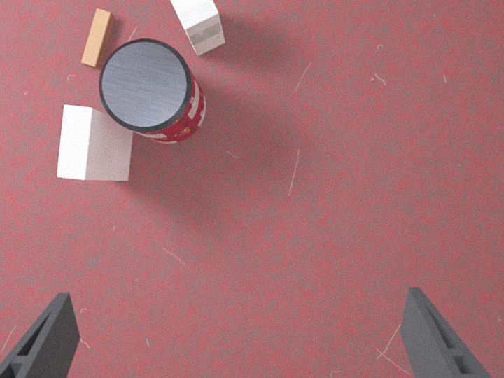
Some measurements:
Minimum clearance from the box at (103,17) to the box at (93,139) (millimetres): 57 millimeters
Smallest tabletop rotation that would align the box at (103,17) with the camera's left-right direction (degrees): 74°
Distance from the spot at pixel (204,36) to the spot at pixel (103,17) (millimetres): 110 millimeters
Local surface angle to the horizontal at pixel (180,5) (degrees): 0°
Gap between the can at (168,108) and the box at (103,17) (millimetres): 42 millimeters
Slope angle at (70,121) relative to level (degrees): 0°
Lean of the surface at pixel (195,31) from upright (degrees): 0°
